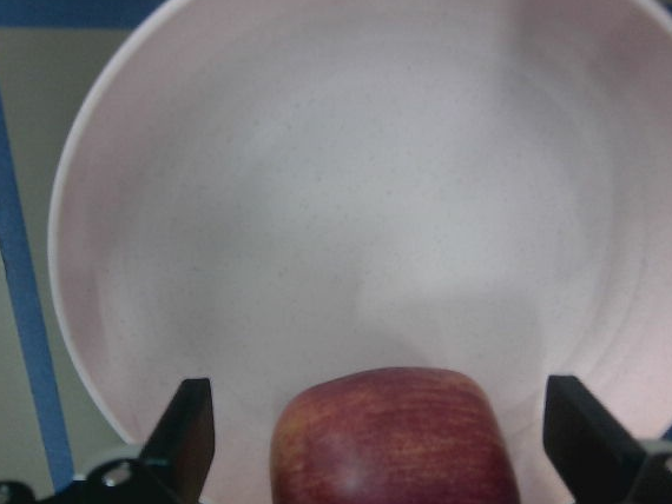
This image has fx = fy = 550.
<question>So how far away from us is the point at <329, 160> in this picture?
(A) 16 cm (B) 4 cm (C) 8 cm</question>
<answer>(A) 16 cm</answer>
<question>So how far away from us is the point at <149, 120> in this picture?
(A) 14 cm (B) 26 cm</question>
<answer>(A) 14 cm</answer>
<question>So how far away from us is the apple at pixel <393, 468> in this picture?
(A) 26 cm (B) 17 cm (C) 11 cm</question>
<answer>(C) 11 cm</answer>
<question>So how far away from us is the point at <472, 339> in this picture?
(A) 11 cm (B) 18 cm</question>
<answer>(B) 18 cm</answer>
<question>So how far away from us is the point at <276, 231> in this picture?
(A) 17 cm (B) 25 cm</question>
<answer>(A) 17 cm</answer>
